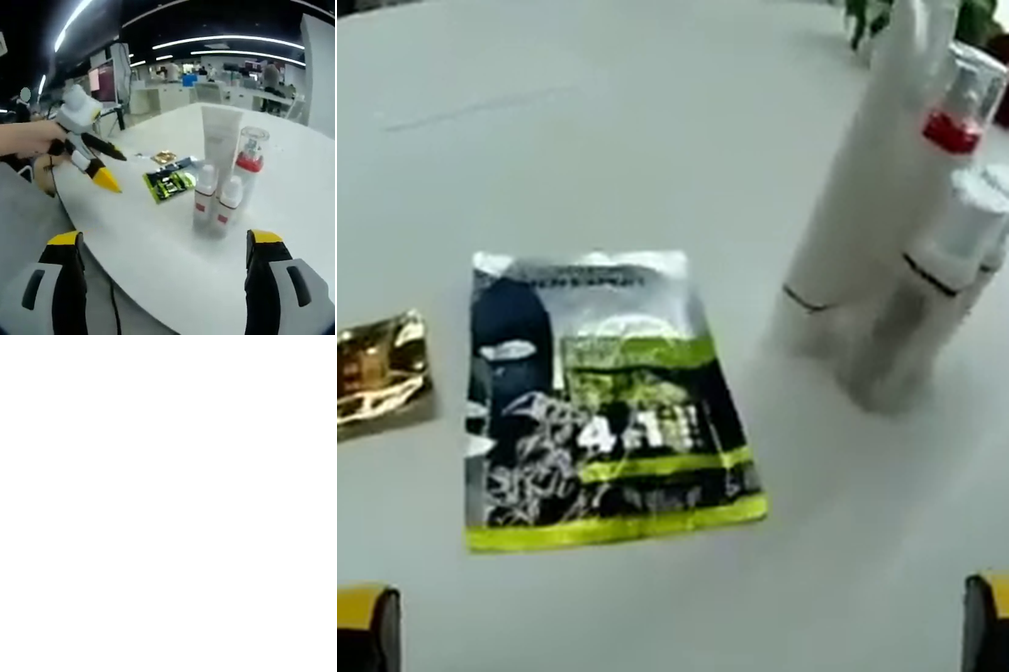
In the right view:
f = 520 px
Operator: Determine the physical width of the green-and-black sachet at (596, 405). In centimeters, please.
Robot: 11.9cm
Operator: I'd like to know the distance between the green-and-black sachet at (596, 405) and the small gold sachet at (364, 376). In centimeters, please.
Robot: 11.1cm
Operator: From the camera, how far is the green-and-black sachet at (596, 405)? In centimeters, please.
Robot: 22.1cm
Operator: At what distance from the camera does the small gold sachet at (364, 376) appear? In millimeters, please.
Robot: 210mm
